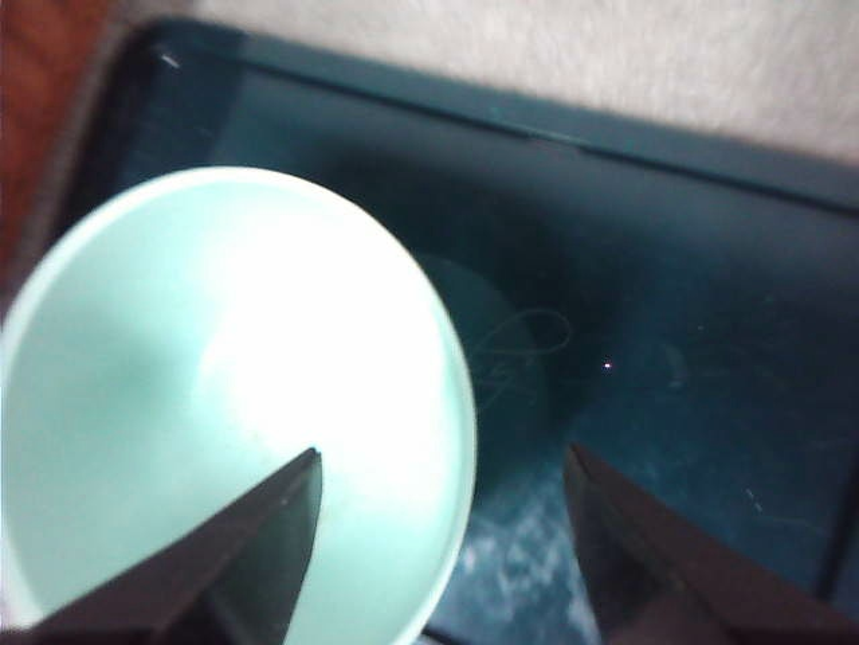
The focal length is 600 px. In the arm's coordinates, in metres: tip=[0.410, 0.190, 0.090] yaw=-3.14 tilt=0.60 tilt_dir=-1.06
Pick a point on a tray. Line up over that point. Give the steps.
Tray: pixel (671, 311)
Where the gripper would land: (444, 466)
Offset right in the image ~ 0.046 m
Offset up in the image ~ 0.038 m
Image right, in the arm's axes = (cos(yaw), sin(yaw)) = (cos(-3.14), sin(-3.14)) = (-1.000, -0.002)
Image up, in the arm's axes = (-sin(yaw), cos(yaw)) = (0.002, -1.000)
Move = offset right * image right + offset up * image up = 0.046 * (-1.000, -0.002) + 0.038 * (0.002, -1.000) = (-0.046, -0.038) m
Target = tip + move = (0.410, 0.190) + (-0.046, -0.038) = (0.364, 0.152) m
Distance to move = sqrt((-0.046)**2 + (-0.038)**2) = 0.060 m
Lined up before the move (within 0.02 m)? 0.060 >= 0.02, so no
